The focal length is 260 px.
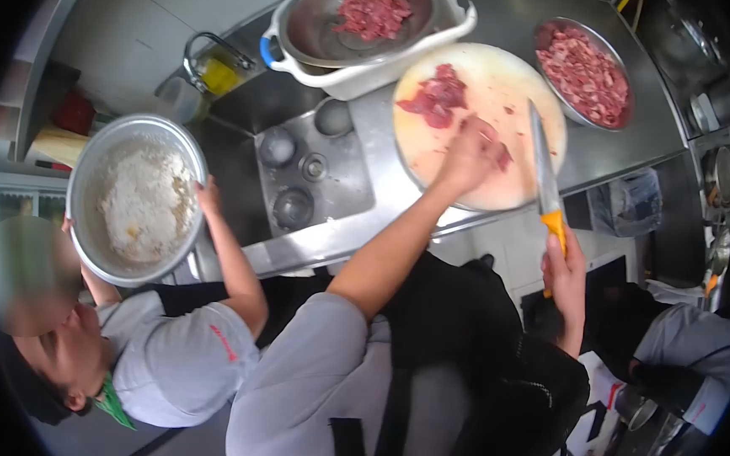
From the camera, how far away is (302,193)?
1.002m

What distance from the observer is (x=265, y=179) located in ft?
3.449

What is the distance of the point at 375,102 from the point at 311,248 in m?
0.388

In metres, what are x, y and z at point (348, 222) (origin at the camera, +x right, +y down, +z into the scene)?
(-0.039, -0.012, 0.600)

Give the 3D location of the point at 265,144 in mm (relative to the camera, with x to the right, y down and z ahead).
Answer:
(-434, -359, 1023)

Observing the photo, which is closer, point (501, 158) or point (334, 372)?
point (334, 372)

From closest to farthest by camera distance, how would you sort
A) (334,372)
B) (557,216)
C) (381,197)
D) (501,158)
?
(334,372), (557,216), (501,158), (381,197)

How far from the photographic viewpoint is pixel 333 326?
10.79 inches

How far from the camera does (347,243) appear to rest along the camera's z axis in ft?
2.001

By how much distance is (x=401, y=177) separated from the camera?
587 mm

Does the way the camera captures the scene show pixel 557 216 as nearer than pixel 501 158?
Yes

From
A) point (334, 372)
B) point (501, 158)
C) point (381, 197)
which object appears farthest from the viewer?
point (381, 197)

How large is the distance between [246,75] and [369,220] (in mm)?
609

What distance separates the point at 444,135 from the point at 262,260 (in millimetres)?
559

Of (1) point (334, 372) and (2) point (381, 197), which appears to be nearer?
(1) point (334, 372)

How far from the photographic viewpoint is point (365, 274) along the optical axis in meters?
0.340

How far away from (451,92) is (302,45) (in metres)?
0.348

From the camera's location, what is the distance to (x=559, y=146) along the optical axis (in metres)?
0.393

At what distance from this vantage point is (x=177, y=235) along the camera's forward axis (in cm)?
64.5

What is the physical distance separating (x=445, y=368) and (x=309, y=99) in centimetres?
108.7

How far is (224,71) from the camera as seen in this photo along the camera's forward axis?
61.7cm

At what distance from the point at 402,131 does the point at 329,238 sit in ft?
0.978

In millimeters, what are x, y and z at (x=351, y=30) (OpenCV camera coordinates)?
(-36, -477, 496)
